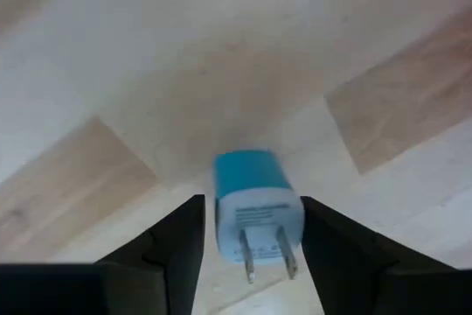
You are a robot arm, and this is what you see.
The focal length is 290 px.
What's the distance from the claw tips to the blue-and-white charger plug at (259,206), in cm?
2.3 cm
